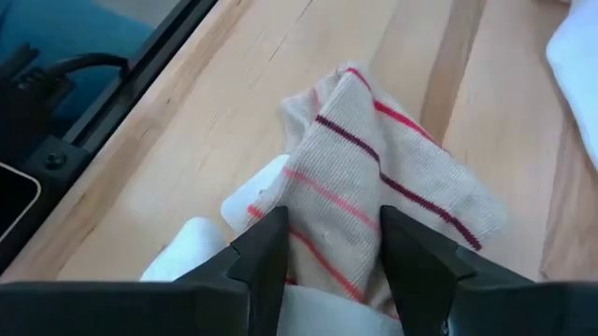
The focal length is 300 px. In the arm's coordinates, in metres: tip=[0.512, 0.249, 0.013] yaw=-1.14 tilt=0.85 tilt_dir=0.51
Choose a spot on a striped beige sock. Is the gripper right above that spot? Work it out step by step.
Striped beige sock: at (375, 210)
Where the gripper would land: (332, 220)
Error right in the picture ~ 0.013 m
Error up in the picture ~ 0.000 m
Picture right, in the arm's axes = (cos(yaw), sin(yaw)) = (cos(-1.14), sin(-1.14)) = (0.418, -0.909)
Picture up, in the arm's axes = (-sin(yaw), cos(yaw)) = (0.909, 0.418)
Move = error right * picture right + error up * picture up = 0.013 * (0.418, -0.909) + 0.000 * (0.909, 0.418) = (0.005, -0.012) m
New position = tip + move = (0.512, 0.249) + (0.005, -0.012) = (0.517, 0.237) m
Length of the move = sqrt(0.005**2 + (-0.012)**2) = 0.013 m
Lined up (within 0.02 m)? 0.013 < 0.02, so yes
